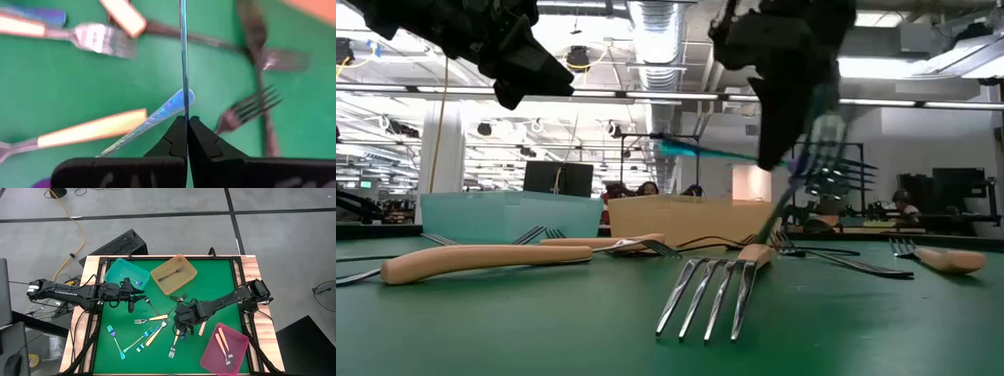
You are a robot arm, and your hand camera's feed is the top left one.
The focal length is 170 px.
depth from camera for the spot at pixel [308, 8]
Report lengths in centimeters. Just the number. 21.9
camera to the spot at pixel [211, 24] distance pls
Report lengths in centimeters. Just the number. 20.7
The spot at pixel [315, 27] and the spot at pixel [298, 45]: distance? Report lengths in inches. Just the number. 1.3
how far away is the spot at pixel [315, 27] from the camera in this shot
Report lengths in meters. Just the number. 0.220
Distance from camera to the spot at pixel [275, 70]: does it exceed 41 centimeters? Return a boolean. False
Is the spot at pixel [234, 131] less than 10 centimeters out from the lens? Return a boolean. False
